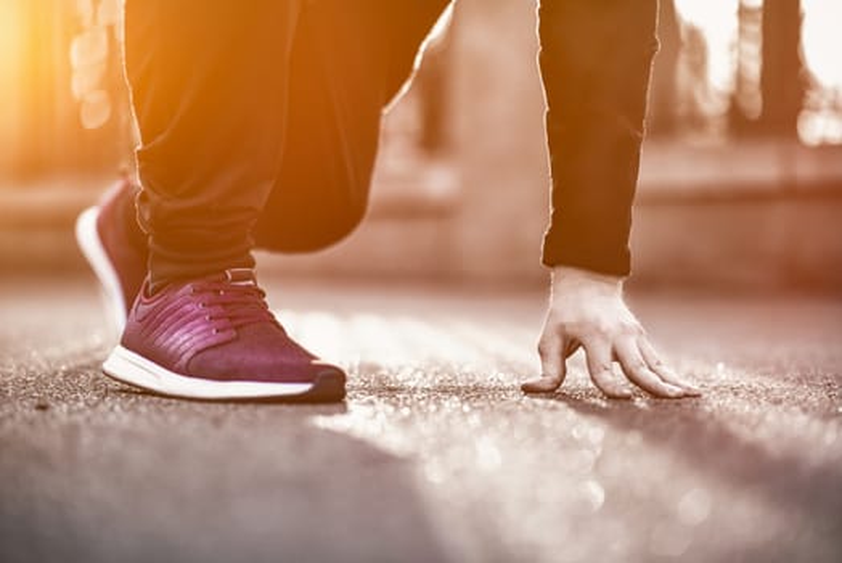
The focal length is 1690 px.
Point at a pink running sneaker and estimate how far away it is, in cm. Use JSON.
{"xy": [219, 346], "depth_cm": 168.3}
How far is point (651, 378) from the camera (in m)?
1.705
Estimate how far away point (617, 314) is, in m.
1.734
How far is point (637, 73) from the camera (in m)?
1.791
